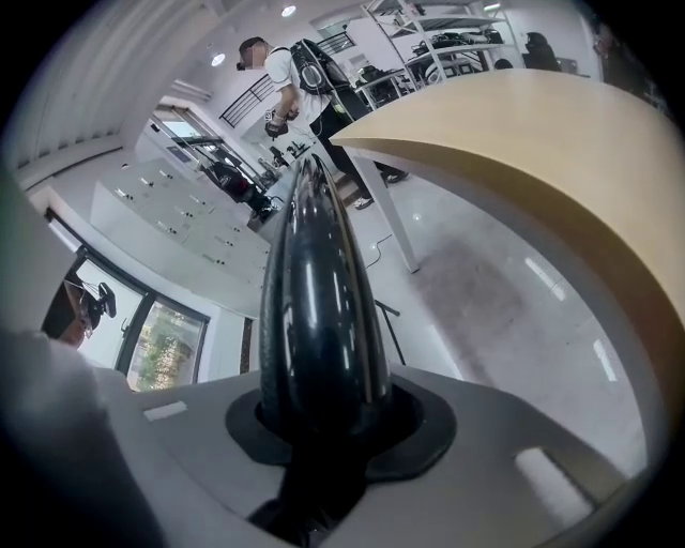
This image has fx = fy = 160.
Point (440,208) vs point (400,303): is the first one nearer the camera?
No.
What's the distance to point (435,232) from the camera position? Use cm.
91.4 centimeters.
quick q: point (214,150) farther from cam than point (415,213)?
Yes.
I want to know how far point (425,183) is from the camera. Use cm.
119.4 centimeters.
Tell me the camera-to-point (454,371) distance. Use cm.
53.3 centimeters.
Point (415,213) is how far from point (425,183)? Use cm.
39.3 centimeters.
